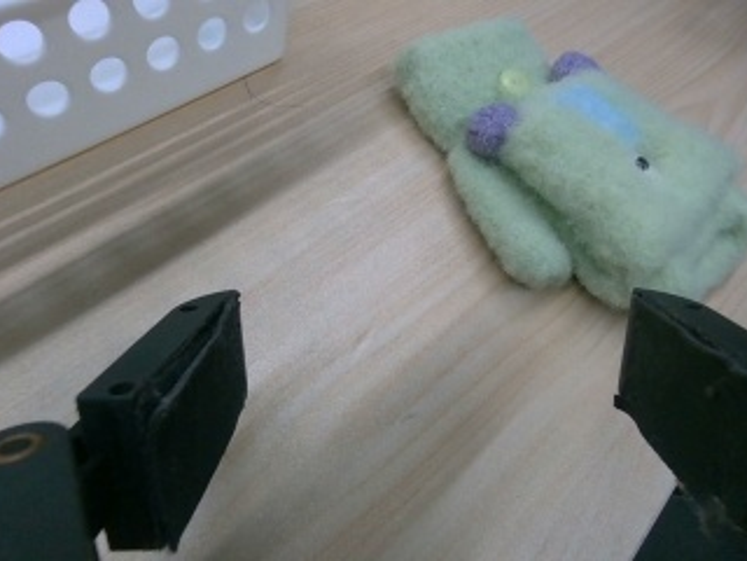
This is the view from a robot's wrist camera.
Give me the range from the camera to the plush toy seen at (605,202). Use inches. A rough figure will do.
About 5 in

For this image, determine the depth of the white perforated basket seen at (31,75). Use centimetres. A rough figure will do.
About 11 cm

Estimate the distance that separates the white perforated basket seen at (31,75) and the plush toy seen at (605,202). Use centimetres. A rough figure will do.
About 14 cm

